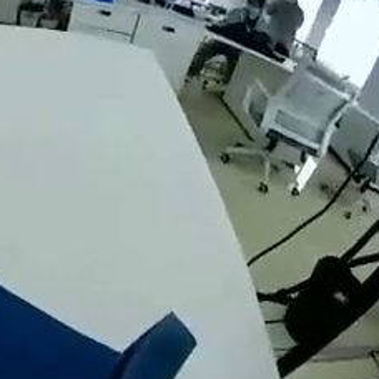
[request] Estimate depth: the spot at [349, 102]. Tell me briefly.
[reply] Its depth is about 7 ft.
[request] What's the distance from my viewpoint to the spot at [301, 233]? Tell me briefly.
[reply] Roughly 7 ft from the viewpoint.
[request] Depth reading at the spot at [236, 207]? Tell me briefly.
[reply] Looks like 6 ft.
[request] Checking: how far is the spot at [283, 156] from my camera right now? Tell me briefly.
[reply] Roughly 8 ft from the viewpoint.
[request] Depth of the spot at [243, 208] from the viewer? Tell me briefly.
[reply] About 6 ft from the camera.
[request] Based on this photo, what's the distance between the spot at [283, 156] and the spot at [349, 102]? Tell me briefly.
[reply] I get 2 ft.
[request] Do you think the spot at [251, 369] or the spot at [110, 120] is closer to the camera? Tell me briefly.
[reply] The spot at [251, 369] is closer to the camera.
